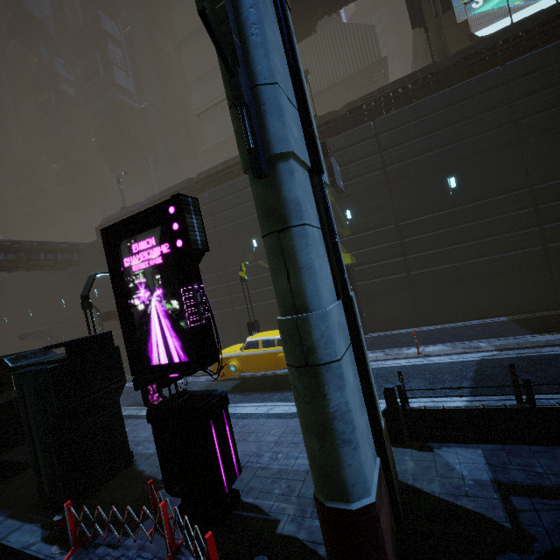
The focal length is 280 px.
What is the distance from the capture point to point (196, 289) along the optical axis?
533cm

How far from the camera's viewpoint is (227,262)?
20672 mm

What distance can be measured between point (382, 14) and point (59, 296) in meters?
83.2

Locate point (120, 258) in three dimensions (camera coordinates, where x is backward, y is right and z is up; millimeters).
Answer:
(-5898, -3364, 452)

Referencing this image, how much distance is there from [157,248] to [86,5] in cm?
6564

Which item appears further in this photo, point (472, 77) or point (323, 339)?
point (472, 77)

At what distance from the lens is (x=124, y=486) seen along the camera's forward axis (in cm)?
701

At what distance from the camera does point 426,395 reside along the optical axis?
26.8 ft

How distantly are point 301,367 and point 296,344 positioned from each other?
30 centimetres

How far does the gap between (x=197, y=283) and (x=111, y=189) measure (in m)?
51.4

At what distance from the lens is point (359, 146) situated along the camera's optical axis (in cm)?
1617

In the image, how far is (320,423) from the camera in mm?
3531

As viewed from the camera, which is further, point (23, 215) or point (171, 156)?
point (23, 215)

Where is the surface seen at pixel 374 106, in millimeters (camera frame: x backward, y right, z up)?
(-16188, 5438, 10041)

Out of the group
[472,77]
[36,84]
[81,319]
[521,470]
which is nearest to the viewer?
[521,470]

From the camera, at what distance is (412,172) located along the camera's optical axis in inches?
598

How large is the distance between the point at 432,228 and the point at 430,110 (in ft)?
20.1

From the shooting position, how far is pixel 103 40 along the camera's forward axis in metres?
41.0

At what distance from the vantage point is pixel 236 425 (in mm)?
8914

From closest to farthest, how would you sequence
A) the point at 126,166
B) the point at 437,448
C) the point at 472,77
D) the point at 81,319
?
the point at 437,448 → the point at 472,77 → the point at 81,319 → the point at 126,166

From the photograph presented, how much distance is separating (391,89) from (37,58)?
64.9m

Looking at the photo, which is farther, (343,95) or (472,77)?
(343,95)

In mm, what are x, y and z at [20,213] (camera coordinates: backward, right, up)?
(-57156, -52959, 13485)
